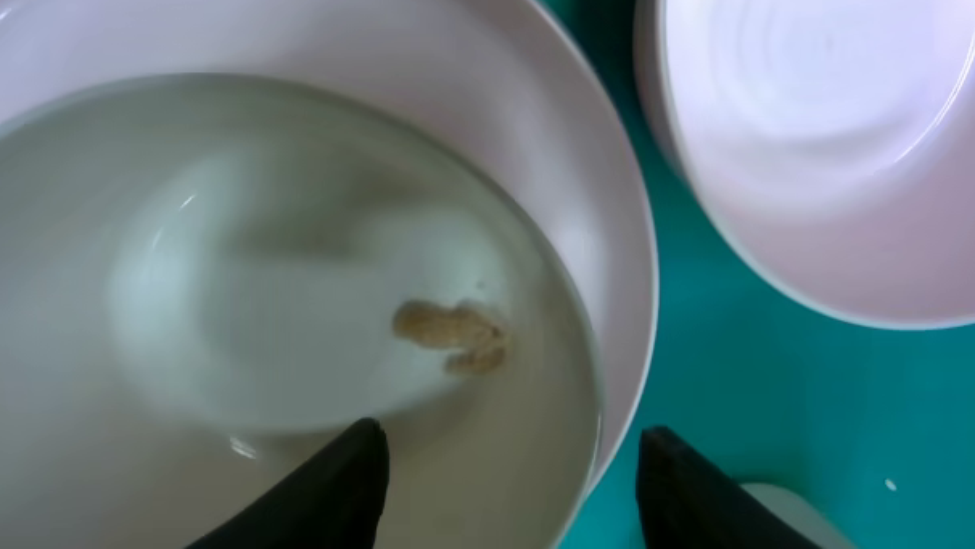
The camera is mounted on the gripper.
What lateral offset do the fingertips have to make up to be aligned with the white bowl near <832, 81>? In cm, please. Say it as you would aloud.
right eight centimetres

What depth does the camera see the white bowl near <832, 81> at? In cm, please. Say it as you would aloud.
thirteen centimetres

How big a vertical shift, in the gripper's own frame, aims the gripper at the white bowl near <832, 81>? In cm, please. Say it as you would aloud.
up five centimetres

